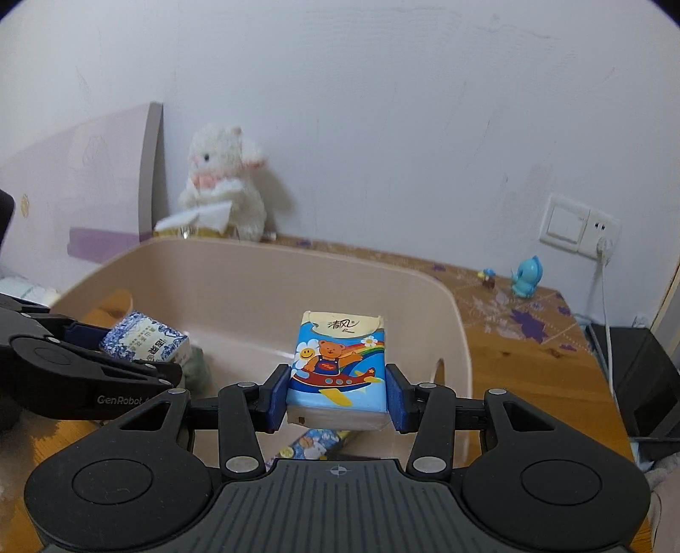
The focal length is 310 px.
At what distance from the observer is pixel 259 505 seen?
46 millimetres

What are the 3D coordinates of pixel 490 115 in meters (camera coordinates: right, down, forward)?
(0.251, -0.296, 0.409)

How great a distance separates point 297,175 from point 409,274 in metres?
0.384

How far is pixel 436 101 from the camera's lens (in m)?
0.424

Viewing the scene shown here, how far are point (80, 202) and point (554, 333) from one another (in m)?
1.076

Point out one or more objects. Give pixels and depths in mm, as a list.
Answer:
- wooden table (531, 357): 349 mm
- cartoon bear tissue pack (340, 366): 132 mm

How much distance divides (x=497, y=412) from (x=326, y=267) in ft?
0.698

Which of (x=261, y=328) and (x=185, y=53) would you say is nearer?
(x=261, y=328)

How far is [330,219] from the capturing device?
0.580 m

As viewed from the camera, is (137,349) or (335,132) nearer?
(137,349)

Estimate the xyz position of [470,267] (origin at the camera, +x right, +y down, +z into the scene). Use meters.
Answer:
(0.247, -0.058, 0.549)

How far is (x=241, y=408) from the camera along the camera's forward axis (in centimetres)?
8.1

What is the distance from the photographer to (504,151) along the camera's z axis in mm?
432

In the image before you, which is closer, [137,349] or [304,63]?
[137,349]

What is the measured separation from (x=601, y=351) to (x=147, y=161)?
3.178ft

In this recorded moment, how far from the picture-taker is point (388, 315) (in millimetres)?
276

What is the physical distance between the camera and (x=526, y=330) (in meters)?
0.399

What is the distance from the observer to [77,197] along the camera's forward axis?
0.618m
